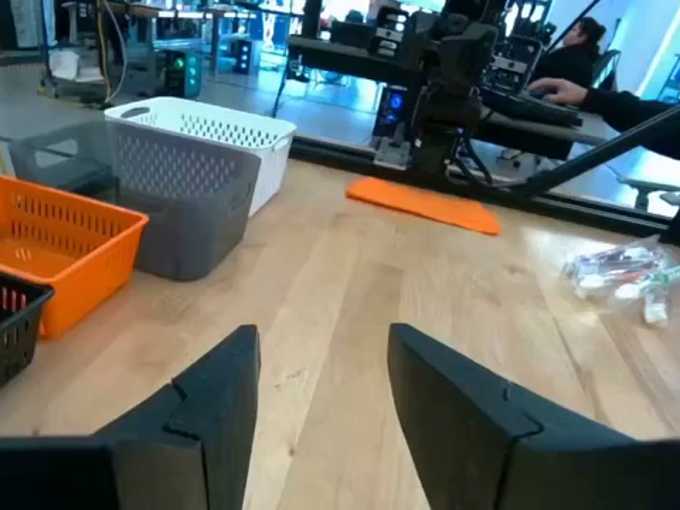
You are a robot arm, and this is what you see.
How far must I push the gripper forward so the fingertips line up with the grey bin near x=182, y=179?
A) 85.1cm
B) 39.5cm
B) 39.5cm
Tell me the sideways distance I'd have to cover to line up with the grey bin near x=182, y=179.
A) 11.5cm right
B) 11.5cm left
B) 11.5cm left
